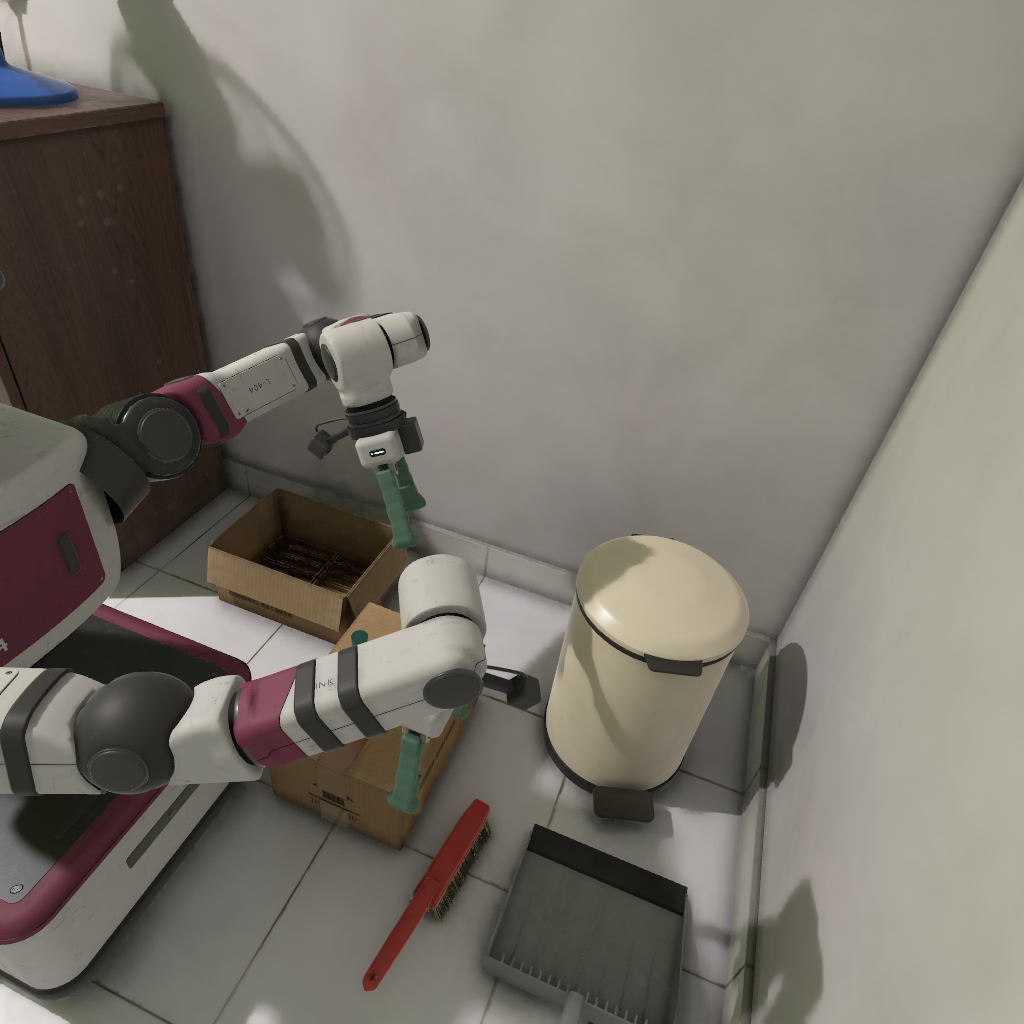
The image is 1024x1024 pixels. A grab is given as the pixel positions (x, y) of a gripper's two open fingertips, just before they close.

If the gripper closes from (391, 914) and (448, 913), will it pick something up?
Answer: Yes

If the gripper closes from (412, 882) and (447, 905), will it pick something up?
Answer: Yes

